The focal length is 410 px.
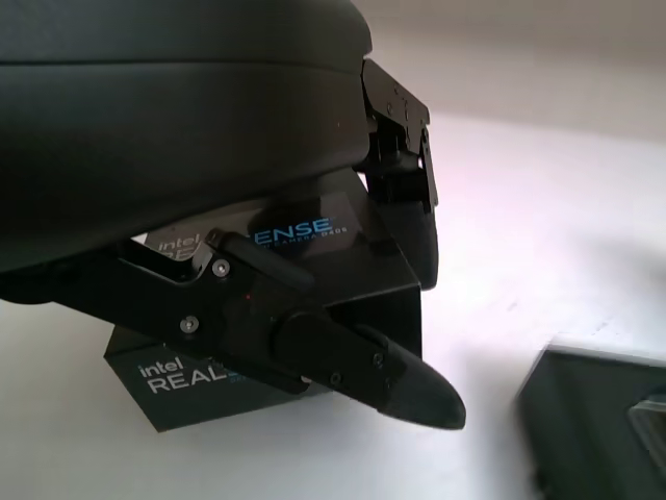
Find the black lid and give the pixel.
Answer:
(385, 321)

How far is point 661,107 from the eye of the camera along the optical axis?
413 mm

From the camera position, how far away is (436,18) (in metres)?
0.37

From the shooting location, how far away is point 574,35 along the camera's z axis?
38.2 centimetres

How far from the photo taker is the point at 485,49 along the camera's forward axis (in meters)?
0.39

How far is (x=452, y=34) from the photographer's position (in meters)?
0.38

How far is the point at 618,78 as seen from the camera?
0.40m

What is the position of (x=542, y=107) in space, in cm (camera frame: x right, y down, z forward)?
(21.5, -14.1, 41.4)

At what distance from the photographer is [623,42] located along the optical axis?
387mm

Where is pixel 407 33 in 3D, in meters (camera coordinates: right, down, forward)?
(0.070, -0.198, 0.379)

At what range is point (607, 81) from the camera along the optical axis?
0.40m
